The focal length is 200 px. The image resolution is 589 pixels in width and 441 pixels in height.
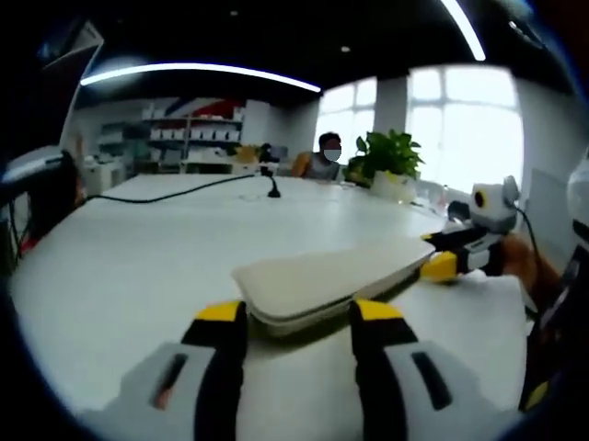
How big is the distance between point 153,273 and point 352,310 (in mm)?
170

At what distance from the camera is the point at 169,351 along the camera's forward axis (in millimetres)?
51

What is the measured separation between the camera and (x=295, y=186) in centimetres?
78.5

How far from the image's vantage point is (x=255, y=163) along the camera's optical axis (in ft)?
9.522

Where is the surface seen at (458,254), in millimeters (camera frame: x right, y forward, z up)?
(183, 163, -42)

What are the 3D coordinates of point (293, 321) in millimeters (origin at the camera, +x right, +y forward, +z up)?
(-4, 92, -55)

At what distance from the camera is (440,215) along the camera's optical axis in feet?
2.282

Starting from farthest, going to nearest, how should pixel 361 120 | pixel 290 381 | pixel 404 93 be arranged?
pixel 361 120 → pixel 404 93 → pixel 290 381

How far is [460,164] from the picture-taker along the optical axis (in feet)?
5.426

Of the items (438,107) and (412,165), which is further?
(438,107)

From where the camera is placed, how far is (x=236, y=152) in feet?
9.299

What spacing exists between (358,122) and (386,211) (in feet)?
10.376

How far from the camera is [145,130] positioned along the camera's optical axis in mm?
3222

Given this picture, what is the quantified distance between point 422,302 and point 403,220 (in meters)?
0.380

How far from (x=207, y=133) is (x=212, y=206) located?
15.748 feet

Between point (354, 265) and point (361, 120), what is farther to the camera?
point (361, 120)

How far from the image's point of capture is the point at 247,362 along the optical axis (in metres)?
0.083

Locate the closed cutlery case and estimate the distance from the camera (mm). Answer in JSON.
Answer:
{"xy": [327, 280], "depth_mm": 123}
